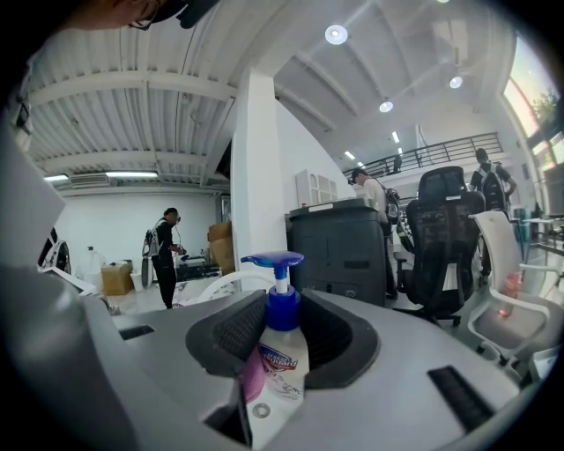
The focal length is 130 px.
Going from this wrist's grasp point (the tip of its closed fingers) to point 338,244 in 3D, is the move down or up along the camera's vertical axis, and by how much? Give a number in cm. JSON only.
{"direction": "down", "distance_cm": 4.6}

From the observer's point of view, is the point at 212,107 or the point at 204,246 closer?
the point at 212,107

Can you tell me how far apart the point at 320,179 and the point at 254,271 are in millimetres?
2290

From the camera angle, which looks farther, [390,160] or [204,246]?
[390,160]

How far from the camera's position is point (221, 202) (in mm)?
2326

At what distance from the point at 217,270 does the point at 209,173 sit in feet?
7.486

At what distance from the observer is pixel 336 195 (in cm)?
249.9

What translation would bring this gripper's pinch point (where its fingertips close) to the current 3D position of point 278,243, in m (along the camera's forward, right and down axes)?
(0.658, -0.016, 0.055)

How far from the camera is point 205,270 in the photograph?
1467mm

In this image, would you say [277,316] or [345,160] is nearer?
[277,316]

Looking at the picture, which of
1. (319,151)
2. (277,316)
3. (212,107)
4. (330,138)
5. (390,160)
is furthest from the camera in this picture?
(330,138)

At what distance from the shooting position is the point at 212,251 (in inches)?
63.71

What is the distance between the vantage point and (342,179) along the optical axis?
314.3cm

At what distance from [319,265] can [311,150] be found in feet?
8.313

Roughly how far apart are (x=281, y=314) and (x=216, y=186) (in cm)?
390.4

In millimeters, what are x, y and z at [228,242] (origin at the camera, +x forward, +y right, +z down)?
(1691, -709, 236)

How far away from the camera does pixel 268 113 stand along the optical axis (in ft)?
2.625

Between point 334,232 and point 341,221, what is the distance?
0.227 ft

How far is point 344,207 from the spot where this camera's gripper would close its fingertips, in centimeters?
58.0

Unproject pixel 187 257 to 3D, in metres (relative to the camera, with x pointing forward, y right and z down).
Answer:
(1.952, -1.608, 0.555)

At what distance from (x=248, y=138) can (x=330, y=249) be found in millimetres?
783

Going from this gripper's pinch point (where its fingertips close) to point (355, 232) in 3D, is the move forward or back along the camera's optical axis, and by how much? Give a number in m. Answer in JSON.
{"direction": "forward", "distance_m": 0.496}

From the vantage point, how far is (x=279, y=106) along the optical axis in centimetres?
212.6

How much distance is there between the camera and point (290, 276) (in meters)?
0.850

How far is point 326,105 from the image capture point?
3.994 m

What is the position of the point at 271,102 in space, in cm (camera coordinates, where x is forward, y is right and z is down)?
(83.3, -8.1, -96.9)

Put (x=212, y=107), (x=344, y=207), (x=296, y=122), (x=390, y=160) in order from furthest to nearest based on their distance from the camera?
(x=390, y=160) → (x=296, y=122) → (x=212, y=107) → (x=344, y=207)
